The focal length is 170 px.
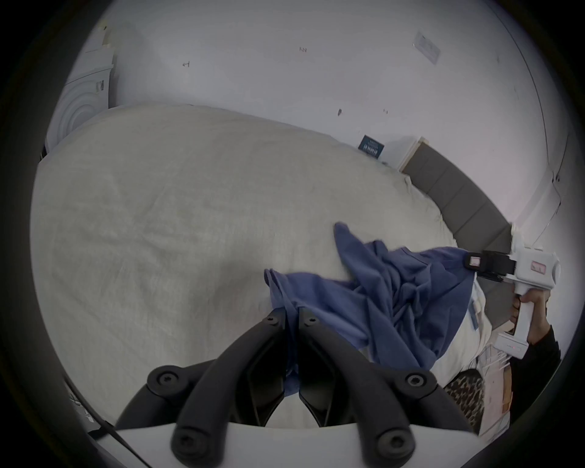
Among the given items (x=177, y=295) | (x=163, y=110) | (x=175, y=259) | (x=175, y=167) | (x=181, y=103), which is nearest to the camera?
(x=177, y=295)

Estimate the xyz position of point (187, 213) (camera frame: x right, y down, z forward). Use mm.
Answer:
(-171, -35, 244)

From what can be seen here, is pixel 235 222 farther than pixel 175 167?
No

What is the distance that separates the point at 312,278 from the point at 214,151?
15.24 inches

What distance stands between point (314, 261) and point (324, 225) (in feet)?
0.30

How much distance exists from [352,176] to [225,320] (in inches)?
23.03

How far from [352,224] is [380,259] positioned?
106mm

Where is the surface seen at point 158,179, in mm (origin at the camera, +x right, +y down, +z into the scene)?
(-265, -109, 262)

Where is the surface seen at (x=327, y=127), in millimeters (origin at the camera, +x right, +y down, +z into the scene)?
(211, -662, 926)

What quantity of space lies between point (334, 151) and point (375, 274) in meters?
0.65

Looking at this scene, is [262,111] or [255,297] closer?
[255,297]

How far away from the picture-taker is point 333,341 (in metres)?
0.07

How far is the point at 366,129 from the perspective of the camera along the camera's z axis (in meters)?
0.92

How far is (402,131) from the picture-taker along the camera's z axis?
901mm

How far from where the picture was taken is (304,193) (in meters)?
0.39

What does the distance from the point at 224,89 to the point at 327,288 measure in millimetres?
1122

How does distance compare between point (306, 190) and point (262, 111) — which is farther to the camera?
point (262, 111)

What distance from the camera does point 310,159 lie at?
54.2cm

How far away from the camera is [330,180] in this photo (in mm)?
479

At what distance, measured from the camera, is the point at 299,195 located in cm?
37.6

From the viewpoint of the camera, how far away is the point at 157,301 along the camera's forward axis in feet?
0.50

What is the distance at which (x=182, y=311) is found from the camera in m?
0.16

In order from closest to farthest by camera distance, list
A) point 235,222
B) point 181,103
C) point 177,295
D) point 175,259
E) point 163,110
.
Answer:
point 177,295 < point 175,259 < point 235,222 < point 163,110 < point 181,103
